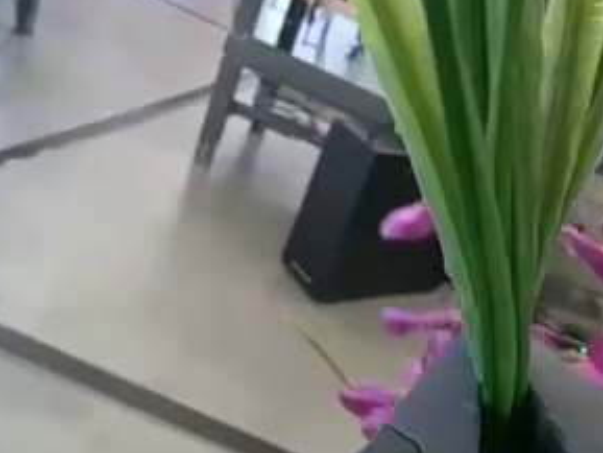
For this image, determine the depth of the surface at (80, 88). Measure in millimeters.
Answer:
3248
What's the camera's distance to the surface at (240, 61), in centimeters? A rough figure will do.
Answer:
271
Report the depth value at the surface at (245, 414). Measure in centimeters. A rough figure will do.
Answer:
174
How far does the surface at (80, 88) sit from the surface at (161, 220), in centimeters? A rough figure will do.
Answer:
109
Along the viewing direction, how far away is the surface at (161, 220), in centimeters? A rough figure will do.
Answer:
246
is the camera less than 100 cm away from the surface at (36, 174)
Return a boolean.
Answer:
False
